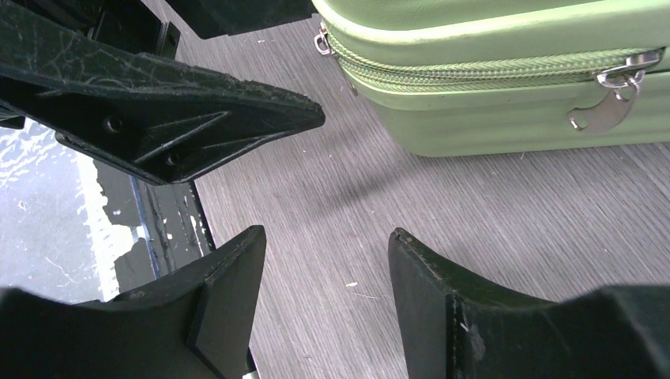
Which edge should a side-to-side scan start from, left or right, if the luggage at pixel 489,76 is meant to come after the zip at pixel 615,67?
Right
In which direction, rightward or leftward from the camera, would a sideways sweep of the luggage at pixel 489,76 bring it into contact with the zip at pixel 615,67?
Rightward
